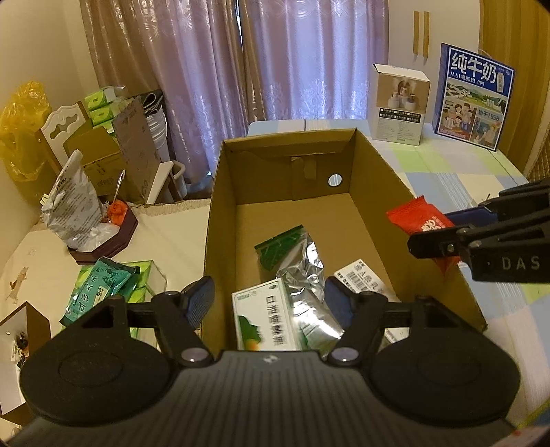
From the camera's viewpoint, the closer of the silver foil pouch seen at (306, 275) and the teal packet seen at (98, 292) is the silver foil pouch.
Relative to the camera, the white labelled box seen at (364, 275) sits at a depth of 264 millimeters.
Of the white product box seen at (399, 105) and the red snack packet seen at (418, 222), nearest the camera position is the red snack packet.
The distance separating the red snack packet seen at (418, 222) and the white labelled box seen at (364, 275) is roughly 117 millimeters.
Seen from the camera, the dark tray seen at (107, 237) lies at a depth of 732 millimeters.
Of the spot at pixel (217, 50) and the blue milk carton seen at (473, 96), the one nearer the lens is the blue milk carton seen at (473, 96).
